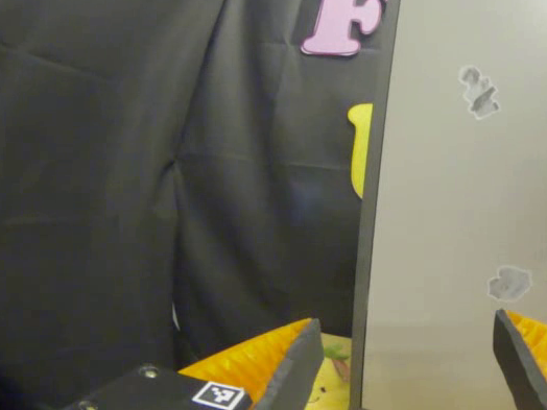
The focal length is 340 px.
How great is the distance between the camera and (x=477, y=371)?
0.962ft

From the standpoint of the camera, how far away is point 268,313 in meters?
1.034

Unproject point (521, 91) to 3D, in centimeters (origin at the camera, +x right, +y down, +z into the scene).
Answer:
(24.8, -13.2, 25.2)

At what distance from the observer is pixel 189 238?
105.2 centimetres

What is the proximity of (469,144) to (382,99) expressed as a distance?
11.5 centimetres

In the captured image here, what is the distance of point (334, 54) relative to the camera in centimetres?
93.9

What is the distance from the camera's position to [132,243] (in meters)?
0.901

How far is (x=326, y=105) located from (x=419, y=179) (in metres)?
0.697

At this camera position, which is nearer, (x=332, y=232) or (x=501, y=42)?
(x=501, y=42)

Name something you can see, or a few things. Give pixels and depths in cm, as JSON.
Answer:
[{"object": "pale cabinet", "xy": [543, 193], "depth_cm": 24.9}]

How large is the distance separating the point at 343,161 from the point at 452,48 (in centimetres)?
64.6

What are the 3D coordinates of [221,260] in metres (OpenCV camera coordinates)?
(-0.172, 0.196, 1.042)

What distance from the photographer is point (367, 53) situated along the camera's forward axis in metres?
0.902

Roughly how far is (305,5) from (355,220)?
83.7 cm

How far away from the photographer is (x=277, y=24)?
993 millimetres

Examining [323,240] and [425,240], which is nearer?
[425,240]

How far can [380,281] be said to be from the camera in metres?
0.349
